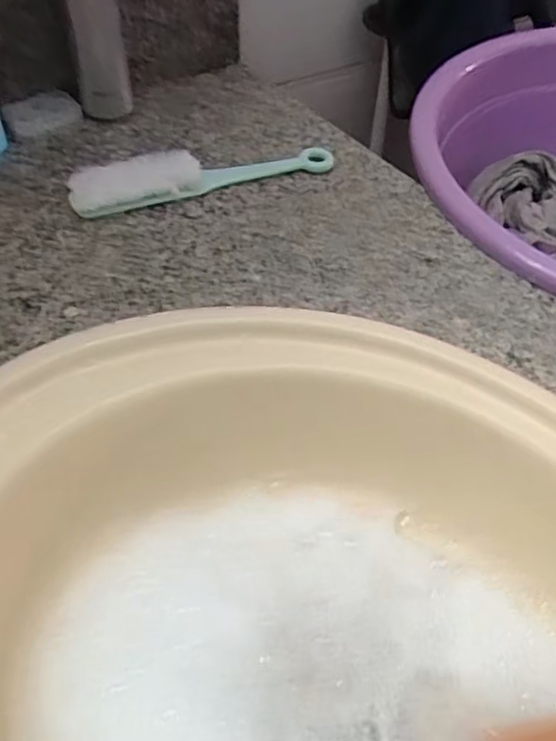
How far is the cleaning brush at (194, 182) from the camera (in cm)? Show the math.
Edges: (69, 198), (325, 148)
Actual size parallel to the image plane ≈ 20.3 cm
Size in pixels = √((325 − 69)² + (198 − 148)²) = 261 px
Focal length ≈ 620 px
Depth = focal length × actual size / size in pixels = 620 × 20.3 / 261 = 48.2 cm
